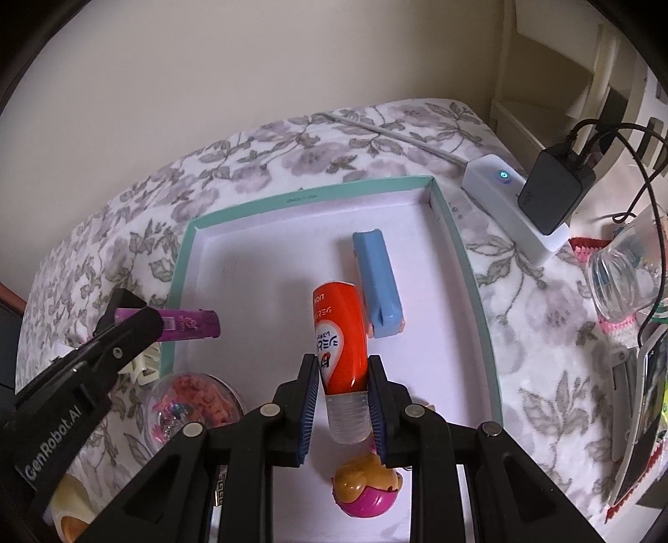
the depth at point (249, 438) in millimeters? -> 64
From this vantage point, how far off is point (413, 262) in millimeters? -> 191
delta depth point (326, 145) vs point (444, 309) in millimeters? -> 98
